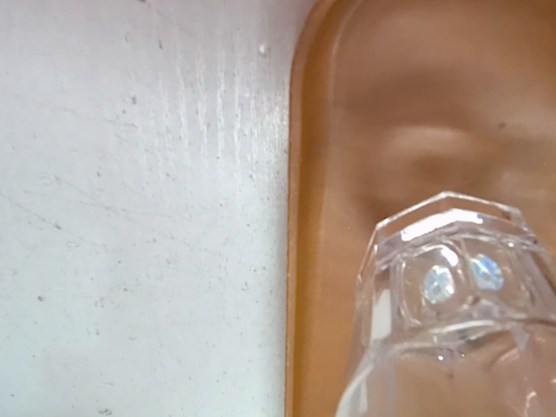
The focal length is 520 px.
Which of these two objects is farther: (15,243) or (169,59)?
(15,243)

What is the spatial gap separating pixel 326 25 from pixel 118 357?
0.142m

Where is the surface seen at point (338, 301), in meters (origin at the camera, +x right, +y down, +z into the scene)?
(0.021, 0.028, 0.169)

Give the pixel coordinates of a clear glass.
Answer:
(484, 363)

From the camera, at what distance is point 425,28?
0.118 meters

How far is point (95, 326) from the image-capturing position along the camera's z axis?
19.1 cm

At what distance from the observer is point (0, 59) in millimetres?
136

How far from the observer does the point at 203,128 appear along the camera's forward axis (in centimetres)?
14.2

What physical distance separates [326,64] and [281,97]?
17 mm

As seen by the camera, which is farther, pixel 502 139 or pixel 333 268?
pixel 333 268

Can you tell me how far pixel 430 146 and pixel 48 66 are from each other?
0.323ft

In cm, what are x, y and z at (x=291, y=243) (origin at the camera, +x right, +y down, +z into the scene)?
(0.5, 0.9, 14.9)

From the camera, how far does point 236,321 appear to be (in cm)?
18.5

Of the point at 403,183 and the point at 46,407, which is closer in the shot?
the point at 403,183

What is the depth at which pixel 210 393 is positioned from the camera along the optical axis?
209mm

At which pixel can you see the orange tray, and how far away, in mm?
(299,200), 144 mm

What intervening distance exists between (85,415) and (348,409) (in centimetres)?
15.5

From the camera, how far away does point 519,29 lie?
0.116 meters

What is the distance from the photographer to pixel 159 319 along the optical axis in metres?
0.187
